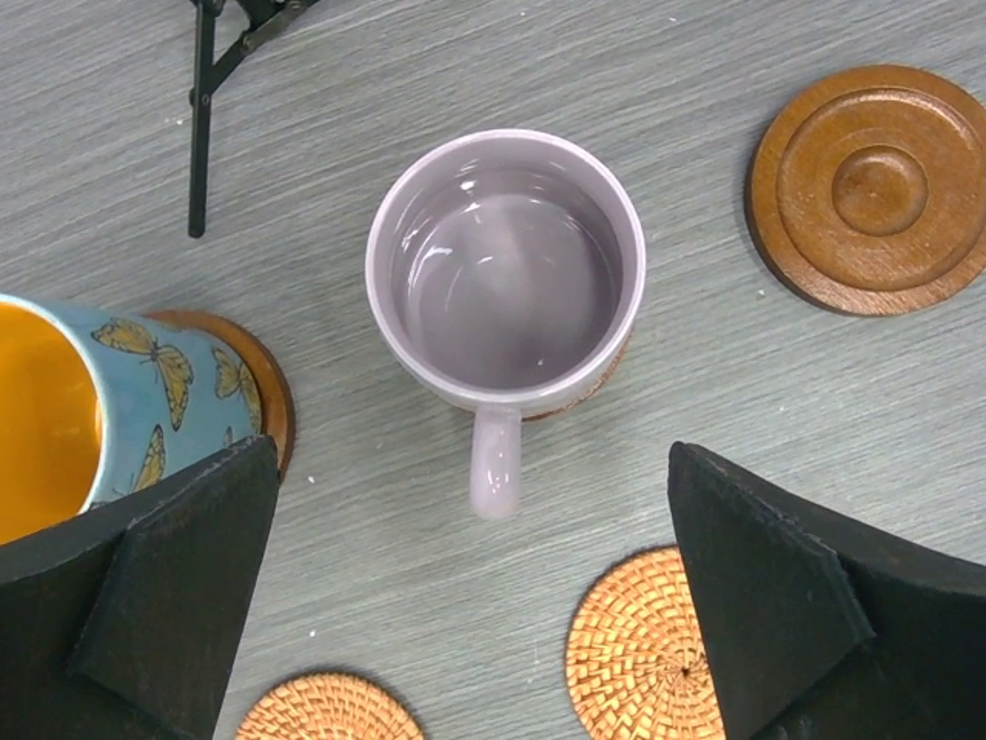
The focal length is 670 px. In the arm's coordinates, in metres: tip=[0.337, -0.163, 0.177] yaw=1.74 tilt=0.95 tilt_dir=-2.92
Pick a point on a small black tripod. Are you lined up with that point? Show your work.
Small black tripod: pixel (267, 31)
Going straight down, the gripper lands at: (491, 445)
Gap right in the image: about -0.110 m
Gap up in the image: about 0.192 m
Image right, in the arm's axes = (cos(yaw), sin(yaw)) = (cos(1.74), sin(1.74)) = (-0.168, 0.986)
Image up, in the arm's axes = (-sin(yaw), cos(yaw)) = (-0.986, -0.168)
Move = gap right * image right + gap up * image up = -0.110 * (-0.168, 0.986) + 0.192 * (-0.986, -0.168) = (-0.171, -0.141) m
New position = tip + move = (0.337, -0.163) + (-0.171, -0.141) = (0.166, -0.304) m
Distance to move = sqrt((-0.171)^2 + (-0.141)^2) = 0.222 m
Lined up (within 0.02 m)? 0.222 >= 0.02, so no
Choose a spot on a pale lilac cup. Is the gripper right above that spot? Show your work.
Pale lilac cup: pixel (507, 239)
Going straight down, the gripper lands at: (491, 445)
Gap right in the image: about 0.003 m
Gap up in the image: about 0.089 m
Image right, in the arm's axes = (cos(yaw), sin(yaw)) = (cos(1.74), sin(1.74)) = (-0.168, 0.986)
Image up, in the arm's axes = (-sin(yaw), cos(yaw)) = (-0.986, -0.168)
Move = gap right * image right + gap up * image up = 0.003 * (-0.168, 0.986) + 0.089 * (-0.986, -0.168) = (-0.088, -0.012) m
New position = tip + move = (0.337, -0.163) + (-0.088, -0.012) = (0.249, -0.175) m
Distance to move = sqrt((-0.088)^2 + (-0.012)^2) = 0.089 m
Lined up (within 0.02 m)? 0.089 >= 0.02, so no
